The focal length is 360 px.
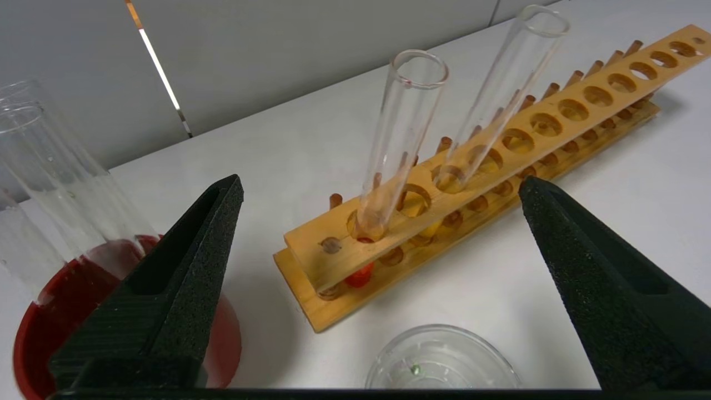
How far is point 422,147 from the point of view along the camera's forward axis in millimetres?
352

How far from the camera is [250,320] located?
9.91 inches

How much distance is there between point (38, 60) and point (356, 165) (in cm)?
24.6

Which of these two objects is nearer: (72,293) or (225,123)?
(72,293)

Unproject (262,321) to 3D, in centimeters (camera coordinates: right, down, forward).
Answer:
(-6.3, 8.7, 25.1)

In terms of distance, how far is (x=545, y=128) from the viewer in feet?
0.839

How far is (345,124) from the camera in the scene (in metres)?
0.368

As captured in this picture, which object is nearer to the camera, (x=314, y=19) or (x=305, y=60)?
(x=314, y=19)

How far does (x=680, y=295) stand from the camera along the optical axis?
0.240 feet

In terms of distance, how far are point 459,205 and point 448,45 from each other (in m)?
0.321

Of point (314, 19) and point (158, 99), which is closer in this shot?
point (158, 99)

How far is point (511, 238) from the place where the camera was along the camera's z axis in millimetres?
296

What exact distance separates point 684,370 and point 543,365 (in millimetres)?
208

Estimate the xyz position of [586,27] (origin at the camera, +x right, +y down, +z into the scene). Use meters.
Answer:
(0.327, -0.236, 0.494)

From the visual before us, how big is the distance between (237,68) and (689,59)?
0.392 m

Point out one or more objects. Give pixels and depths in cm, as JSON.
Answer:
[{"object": "dark red cup", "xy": [39, 316], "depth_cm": 15.9}, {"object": "red tube", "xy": [402, 128], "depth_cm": 12.7}, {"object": "yellow tube", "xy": [502, 89], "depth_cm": 15.0}]

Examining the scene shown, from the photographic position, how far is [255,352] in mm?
239

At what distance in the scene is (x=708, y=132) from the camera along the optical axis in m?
0.376
